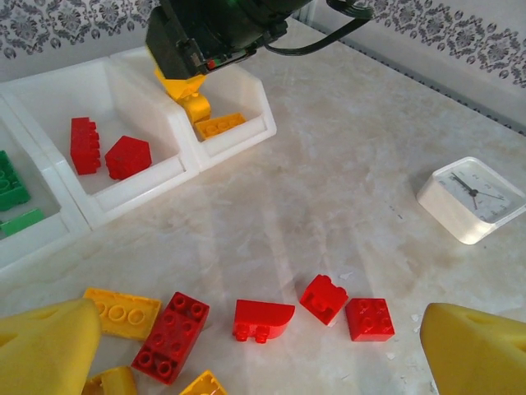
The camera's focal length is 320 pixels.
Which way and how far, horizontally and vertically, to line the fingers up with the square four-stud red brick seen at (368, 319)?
Move 9.1 cm right and 13.5 cm down.
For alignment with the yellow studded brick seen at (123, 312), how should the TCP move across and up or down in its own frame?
The sideways and vertical offset from the gripper's axis to the yellow studded brick seen at (123, 312) is 11.1 cm left and 12.6 cm down.
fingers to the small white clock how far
About 37.2 cm straight-line.
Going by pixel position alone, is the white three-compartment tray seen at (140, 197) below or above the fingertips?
The white three-compartment tray seen at (140, 197) appears above the fingertips in the picture.
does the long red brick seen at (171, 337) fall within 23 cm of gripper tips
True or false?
True.
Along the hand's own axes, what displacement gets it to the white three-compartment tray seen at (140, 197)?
It's 11.6 cm left, 6.2 cm down and 21.1 cm forward.
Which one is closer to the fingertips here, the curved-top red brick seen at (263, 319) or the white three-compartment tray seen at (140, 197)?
The curved-top red brick is nearer.
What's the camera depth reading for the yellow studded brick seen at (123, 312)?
It's about 26.3 cm away.
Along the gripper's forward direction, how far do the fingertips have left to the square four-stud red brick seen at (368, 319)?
12.9 cm.
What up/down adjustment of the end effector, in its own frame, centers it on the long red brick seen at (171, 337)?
In the end effector's frame, the vertical correction needed to align with the long red brick seen at (171, 337) is 13.0 cm down.
